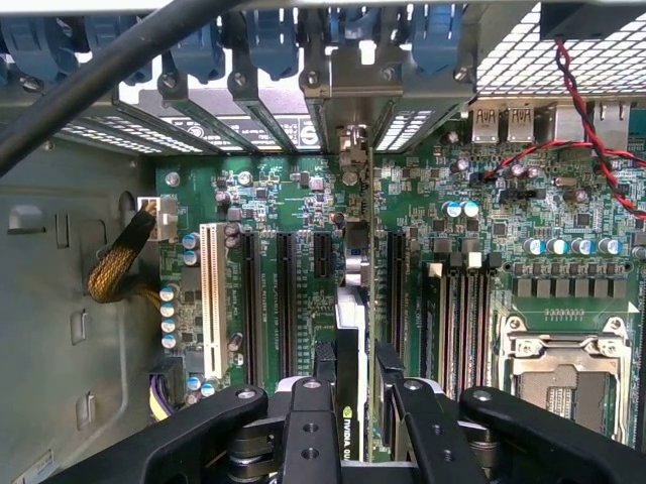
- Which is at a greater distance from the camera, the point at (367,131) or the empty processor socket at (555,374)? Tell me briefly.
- The empty processor socket at (555,374).
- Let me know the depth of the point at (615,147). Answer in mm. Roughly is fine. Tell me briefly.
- 185 mm, roughly.
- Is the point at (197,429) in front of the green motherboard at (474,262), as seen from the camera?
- Yes.
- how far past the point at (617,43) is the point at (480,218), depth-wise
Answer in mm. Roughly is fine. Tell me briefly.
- by 95 mm
